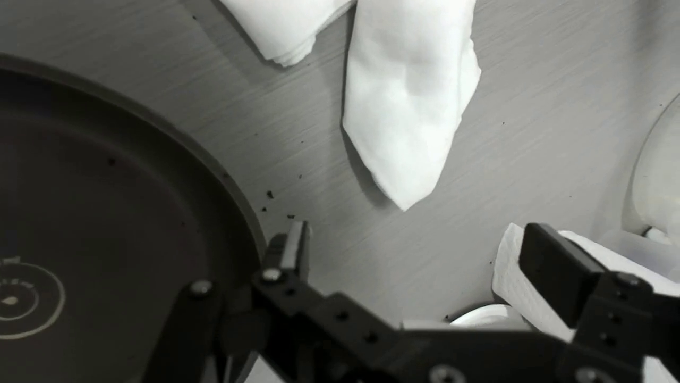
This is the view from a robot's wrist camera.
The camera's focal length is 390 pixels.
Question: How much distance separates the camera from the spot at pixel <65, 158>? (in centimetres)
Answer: Roughly 23.4 centimetres.

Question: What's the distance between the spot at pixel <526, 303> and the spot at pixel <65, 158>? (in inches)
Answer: Roughly 17.9 inches.

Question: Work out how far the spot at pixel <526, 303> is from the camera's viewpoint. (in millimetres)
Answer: Roughly 444 millimetres.

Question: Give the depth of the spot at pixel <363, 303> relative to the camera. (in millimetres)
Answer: Roughly 403 millimetres.

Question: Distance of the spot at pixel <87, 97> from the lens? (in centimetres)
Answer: Roughly 19.1 centimetres.

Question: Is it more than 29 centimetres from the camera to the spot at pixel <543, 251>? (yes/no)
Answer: No.

